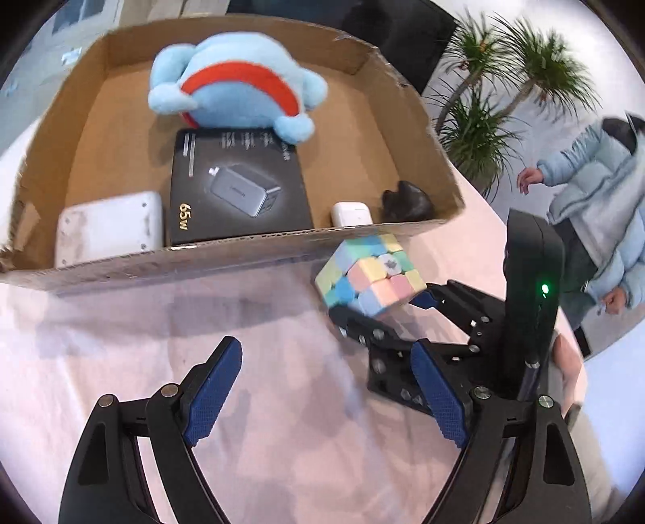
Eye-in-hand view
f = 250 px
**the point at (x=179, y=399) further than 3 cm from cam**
yes

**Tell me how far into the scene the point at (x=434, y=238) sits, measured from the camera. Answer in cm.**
34.5 cm

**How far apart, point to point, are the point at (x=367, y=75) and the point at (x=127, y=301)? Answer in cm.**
47.1 cm

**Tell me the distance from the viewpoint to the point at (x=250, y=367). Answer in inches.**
6.5 in

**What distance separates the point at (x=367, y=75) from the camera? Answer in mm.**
334 mm

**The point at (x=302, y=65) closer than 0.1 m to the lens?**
no

